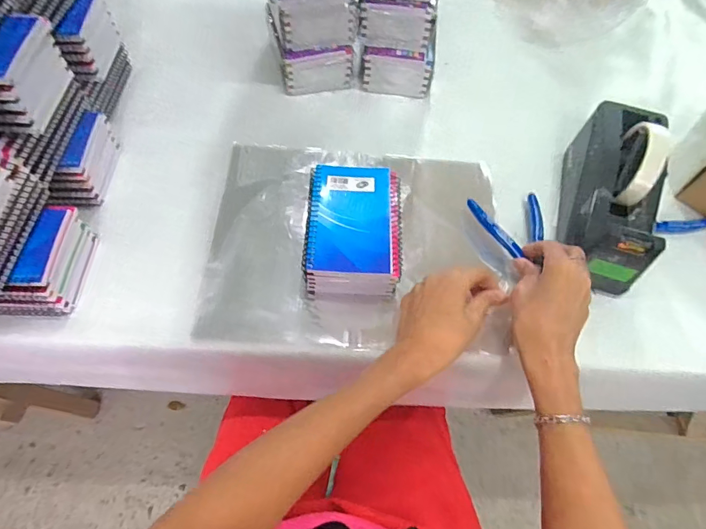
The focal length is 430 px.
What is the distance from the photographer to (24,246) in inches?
15.52

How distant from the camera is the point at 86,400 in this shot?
109.5 cm

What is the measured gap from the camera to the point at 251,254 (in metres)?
0.466

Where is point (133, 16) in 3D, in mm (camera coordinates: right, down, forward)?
(-313, -353, 607)

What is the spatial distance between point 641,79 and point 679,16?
6.62 inches

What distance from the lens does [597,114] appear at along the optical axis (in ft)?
1.612

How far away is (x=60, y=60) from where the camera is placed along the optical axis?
40.0cm

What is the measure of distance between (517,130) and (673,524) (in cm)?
107.7

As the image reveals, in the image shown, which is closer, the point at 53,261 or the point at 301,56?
the point at 53,261

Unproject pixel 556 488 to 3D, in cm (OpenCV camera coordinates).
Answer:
(16.0, 17.6, 33.7)

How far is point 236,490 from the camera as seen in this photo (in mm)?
308

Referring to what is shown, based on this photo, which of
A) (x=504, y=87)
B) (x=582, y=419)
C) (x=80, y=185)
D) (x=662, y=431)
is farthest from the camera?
(x=662, y=431)

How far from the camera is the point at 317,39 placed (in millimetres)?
539

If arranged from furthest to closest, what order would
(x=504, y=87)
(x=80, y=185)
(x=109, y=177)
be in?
(x=504, y=87) → (x=109, y=177) → (x=80, y=185)

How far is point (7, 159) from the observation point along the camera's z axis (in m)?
0.372

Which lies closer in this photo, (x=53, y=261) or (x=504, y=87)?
(x=53, y=261)

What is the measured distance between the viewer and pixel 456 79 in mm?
609

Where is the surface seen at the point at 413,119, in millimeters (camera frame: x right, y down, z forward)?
(81, -196, 576)

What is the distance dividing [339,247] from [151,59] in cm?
41.1

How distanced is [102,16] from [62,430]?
1.023 m

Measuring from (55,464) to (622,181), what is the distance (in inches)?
51.70

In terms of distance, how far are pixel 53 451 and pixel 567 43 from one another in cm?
141.6

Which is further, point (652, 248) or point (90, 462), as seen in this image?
point (90, 462)
